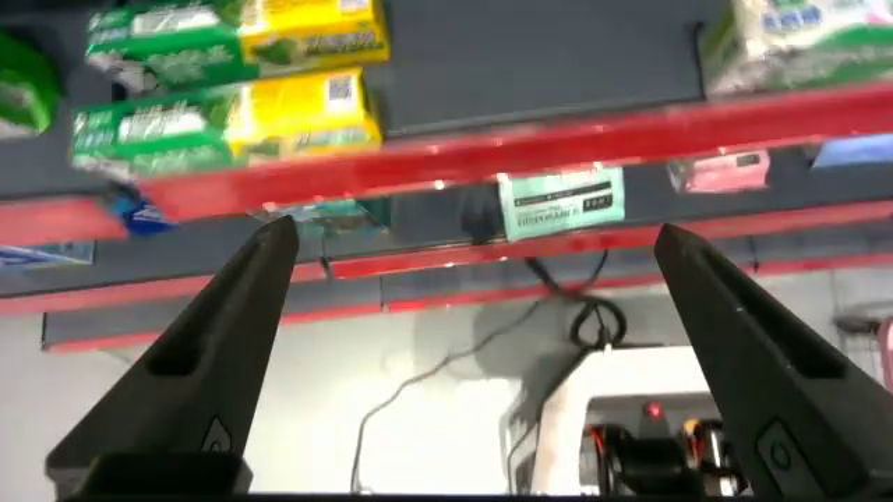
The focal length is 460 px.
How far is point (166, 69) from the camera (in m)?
0.300
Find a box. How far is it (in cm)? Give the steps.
Pixel: (182, 43)
Opposite edges: (86, 50), (386, 32)
Span in the image = sqrt((386 - 86)**2 + (50 - 32)**2) = 301 px
Actual span ~ 18.7 cm
Distance from the camera = focal length * actual span / span in the image = 460 * 18.7 / 301 = 28.6 cm
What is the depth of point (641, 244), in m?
0.703
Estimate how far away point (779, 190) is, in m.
0.680
